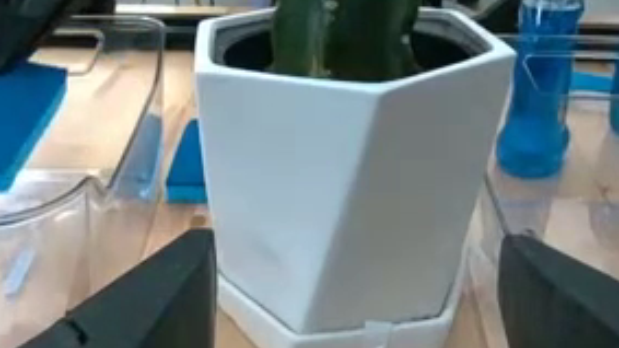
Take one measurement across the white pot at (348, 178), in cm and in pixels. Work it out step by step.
True span: about 12.1 cm
Edge pixels: (206, 192), (480, 192)
Span in the image = 480 - 206 = 274 px
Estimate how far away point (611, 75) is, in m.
0.606
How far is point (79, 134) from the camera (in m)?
0.524
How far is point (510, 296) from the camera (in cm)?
10.2
